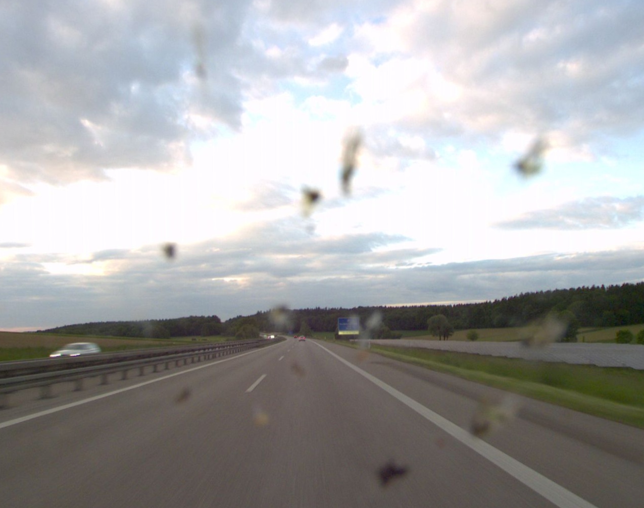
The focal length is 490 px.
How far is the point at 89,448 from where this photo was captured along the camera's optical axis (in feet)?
20.7

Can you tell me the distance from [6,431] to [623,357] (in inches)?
3486

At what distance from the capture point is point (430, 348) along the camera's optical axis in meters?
30.9

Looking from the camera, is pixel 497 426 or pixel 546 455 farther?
pixel 497 426

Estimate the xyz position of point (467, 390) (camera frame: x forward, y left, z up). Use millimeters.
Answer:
(12392, -3729, -3511)

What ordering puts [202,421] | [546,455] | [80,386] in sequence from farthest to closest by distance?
[80,386] > [202,421] > [546,455]

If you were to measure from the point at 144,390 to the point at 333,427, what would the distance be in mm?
8097

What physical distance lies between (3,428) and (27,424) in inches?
17.0

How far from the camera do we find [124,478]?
4.90m

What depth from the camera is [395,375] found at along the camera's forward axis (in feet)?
56.4

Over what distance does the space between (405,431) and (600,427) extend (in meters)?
3.02

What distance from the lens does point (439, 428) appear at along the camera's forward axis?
7.51 m

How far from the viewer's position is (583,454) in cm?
580

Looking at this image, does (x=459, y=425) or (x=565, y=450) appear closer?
(x=565, y=450)

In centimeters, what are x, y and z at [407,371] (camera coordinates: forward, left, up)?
(1872, -330, -456)

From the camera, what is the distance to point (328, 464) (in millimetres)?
5473

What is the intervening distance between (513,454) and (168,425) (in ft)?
18.0

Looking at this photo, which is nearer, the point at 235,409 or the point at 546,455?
the point at 546,455

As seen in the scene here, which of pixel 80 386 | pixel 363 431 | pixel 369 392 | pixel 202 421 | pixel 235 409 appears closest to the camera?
pixel 363 431

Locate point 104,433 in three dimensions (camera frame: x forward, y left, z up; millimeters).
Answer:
(7331, 3481, -2832)

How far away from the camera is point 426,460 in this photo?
553 centimetres

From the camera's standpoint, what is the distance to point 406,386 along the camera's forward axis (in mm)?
13633

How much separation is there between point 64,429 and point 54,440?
2.98ft
